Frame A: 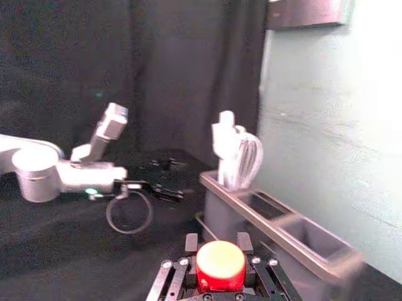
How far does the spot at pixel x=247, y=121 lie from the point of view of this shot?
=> Its depth is about 100.1cm.
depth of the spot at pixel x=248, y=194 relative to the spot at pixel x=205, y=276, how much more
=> Looks like 23.6cm.
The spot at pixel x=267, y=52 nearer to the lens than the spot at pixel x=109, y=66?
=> no
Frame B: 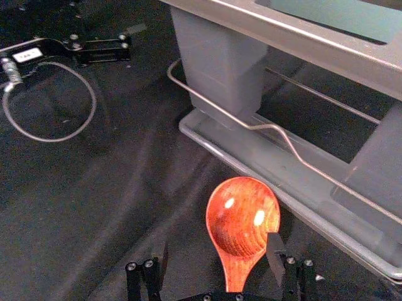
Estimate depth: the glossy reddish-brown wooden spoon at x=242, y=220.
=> It's roughly 20.8cm from the lens.
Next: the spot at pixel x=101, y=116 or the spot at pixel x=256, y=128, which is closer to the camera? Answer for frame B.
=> The spot at pixel x=256, y=128 is nearer the lens.
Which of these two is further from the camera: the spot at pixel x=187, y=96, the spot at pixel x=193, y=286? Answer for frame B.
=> The spot at pixel x=187, y=96 is farther.
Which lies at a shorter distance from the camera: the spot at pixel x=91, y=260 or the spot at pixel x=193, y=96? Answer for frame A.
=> Going with the spot at pixel x=91, y=260.
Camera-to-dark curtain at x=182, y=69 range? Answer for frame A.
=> I'd say 86.4cm.
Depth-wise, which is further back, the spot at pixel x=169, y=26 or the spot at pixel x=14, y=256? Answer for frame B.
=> the spot at pixel x=169, y=26
